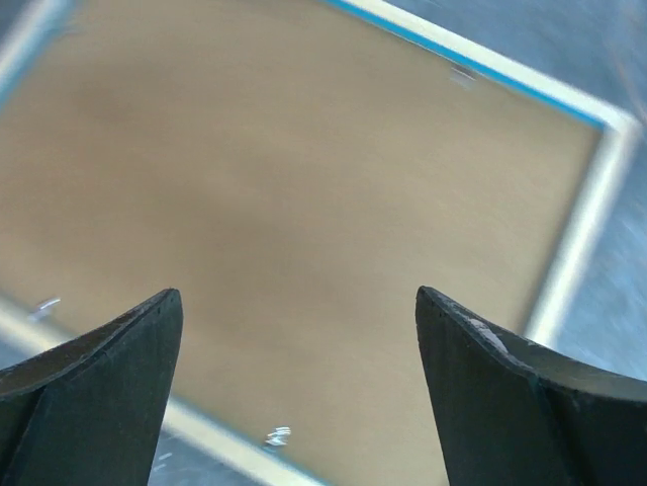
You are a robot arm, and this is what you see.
Operator: distance from the board at (272,172) to pixel (362,350)? Round it.
Robot: The estimated distance from pixel (362,350) to the board at (272,172) is 14 centimeters.
Operator: distance from pixel (177,424) to pixel (422,140)? Round it.
Robot: The estimated distance from pixel (422,140) to pixel (177,424) is 26 centimeters.
Operator: distance from pixel (89,377) to pixel (300,464)? Round it.
Robot: The estimated distance from pixel (300,464) to pixel (89,377) is 23 centimeters.
Operator: distance from pixel (152,220) to pixel (35,324)? Round it.
Robot: The estimated distance from pixel (35,324) to pixel (152,220) is 10 centimeters.
